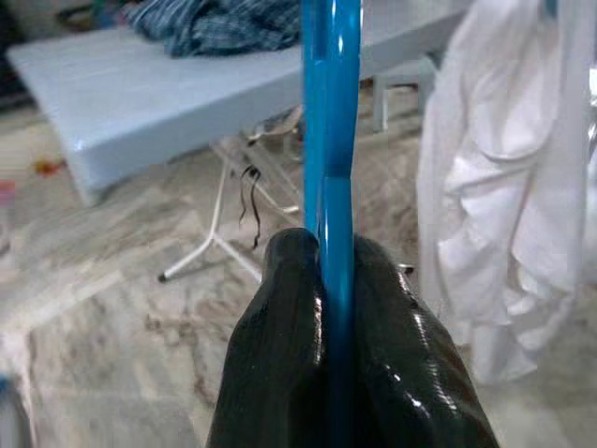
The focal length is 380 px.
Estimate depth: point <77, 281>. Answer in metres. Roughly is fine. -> Somewhere near 1.30 metres.
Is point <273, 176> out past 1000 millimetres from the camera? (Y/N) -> N
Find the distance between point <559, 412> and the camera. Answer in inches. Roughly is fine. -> About 32 inches from the camera.
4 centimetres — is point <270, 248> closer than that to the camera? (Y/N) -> N
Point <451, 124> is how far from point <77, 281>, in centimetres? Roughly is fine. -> Looks like 131 centimetres.
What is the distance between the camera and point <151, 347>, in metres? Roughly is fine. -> About 1.04 metres from the camera.
